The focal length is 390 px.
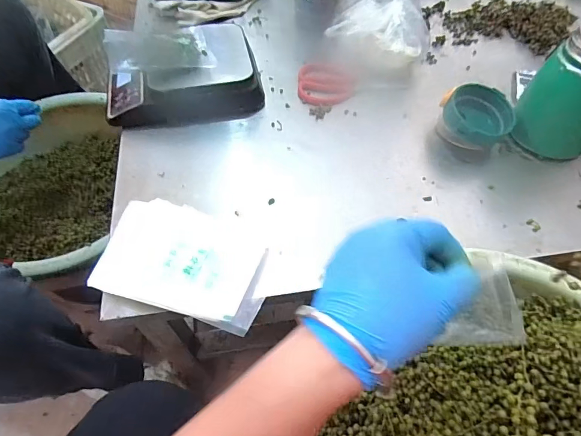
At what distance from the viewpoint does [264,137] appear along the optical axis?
1.804 feet

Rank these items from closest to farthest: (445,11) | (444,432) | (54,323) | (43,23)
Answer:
(444,432)
(54,323)
(445,11)
(43,23)

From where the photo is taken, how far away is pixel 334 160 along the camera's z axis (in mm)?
531

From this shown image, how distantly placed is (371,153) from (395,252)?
329mm

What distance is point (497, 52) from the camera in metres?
0.660

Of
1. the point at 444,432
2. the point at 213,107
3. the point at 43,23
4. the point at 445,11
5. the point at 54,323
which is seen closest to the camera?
the point at 444,432

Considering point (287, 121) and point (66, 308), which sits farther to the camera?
point (66, 308)

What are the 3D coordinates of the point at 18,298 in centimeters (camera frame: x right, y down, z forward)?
(-30.3, 9.0, 43.5)

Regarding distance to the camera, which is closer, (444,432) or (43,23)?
(444,432)

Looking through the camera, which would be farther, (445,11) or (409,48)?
(445,11)

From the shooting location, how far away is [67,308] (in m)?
0.760

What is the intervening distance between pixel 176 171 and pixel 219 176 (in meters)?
0.057

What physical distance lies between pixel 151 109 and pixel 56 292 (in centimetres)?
42.0

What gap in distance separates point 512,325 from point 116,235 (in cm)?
38.6

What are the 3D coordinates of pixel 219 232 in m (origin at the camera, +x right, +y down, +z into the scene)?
(-0.080, 0.017, 0.439)

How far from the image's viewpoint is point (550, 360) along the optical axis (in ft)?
1.036

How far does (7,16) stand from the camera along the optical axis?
66.8cm

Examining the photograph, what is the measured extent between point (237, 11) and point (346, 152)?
38.2 cm

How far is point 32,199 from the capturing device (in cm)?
68.5

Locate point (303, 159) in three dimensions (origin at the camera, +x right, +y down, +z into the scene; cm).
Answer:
(1.8, -7.9, 53.1)

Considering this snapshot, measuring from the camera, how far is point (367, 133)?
1.830ft

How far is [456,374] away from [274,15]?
65.5 cm

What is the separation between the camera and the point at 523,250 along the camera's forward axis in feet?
1.455
